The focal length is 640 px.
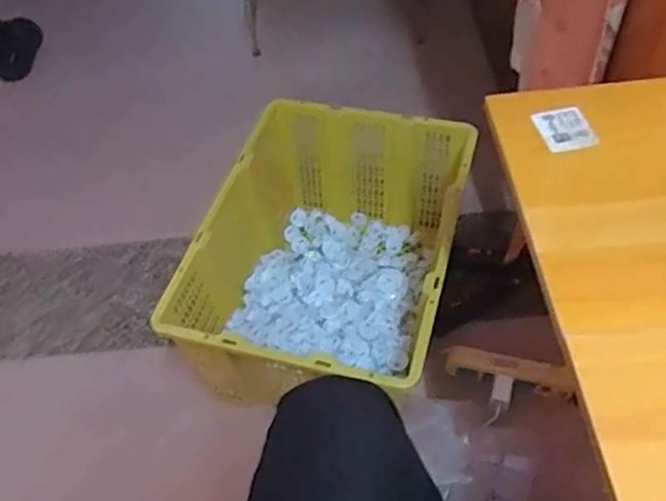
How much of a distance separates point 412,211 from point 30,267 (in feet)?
2.40

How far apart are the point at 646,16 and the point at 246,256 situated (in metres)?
0.66

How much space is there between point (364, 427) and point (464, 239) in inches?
25.97

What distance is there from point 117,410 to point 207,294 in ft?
0.94

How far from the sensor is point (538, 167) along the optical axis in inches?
23.83

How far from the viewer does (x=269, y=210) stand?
110.7 centimetres

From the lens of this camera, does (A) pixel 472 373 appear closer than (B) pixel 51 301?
Yes

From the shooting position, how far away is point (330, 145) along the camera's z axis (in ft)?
3.71

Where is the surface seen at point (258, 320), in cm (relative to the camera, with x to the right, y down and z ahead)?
(-11.7, 11.0, 101.4)

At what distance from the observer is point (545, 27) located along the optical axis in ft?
2.71

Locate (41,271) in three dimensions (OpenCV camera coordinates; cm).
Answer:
(-55.0, 4.0, 121.5)

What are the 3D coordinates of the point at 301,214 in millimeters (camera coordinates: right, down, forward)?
(-62, -70, 1244)

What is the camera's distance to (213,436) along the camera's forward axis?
3.559 ft

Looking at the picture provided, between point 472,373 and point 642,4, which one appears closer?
point 642,4

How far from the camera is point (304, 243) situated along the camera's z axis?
47.22 inches

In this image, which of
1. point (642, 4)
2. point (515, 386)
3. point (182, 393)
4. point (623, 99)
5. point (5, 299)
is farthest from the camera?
point (5, 299)

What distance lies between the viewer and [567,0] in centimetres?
78.8

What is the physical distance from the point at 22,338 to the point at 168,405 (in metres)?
0.30

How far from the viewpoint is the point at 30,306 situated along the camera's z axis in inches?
46.07

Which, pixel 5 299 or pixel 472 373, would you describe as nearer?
pixel 472 373

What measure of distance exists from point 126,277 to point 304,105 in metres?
0.46

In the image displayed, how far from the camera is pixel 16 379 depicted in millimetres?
1095

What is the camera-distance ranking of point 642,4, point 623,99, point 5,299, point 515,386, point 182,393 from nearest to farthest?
point 623,99 → point 642,4 → point 515,386 → point 182,393 → point 5,299
